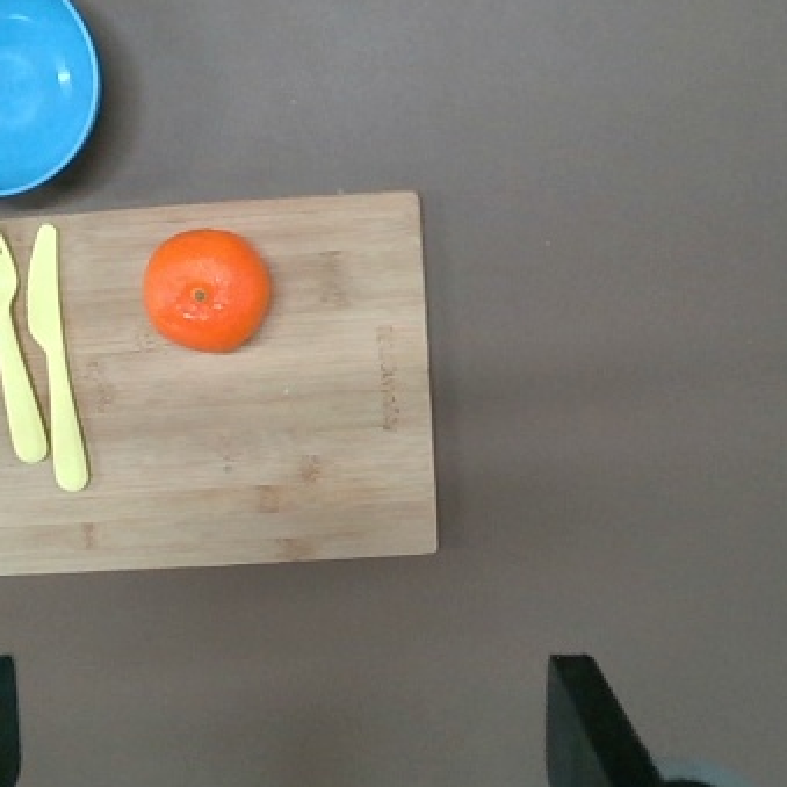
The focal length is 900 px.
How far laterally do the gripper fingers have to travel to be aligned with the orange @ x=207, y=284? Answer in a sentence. In the left-right direction, the orange @ x=207, y=284 is displaced from the claw by 67 mm to the left.
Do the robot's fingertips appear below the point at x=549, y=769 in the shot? No.
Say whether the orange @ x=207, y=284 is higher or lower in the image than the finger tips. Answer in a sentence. In the image, the orange @ x=207, y=284 appears higher than the finger tips.
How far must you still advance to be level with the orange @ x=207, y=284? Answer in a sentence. The gripper's remaining advance to be level with the orange @ x=207, y=284 is 357 mm.
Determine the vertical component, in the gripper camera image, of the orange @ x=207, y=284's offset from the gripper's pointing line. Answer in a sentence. Aligning the fingers with the orange @ x=207, y=284, as seen in the wrist camera, takes a vertical move of 60 mm up.
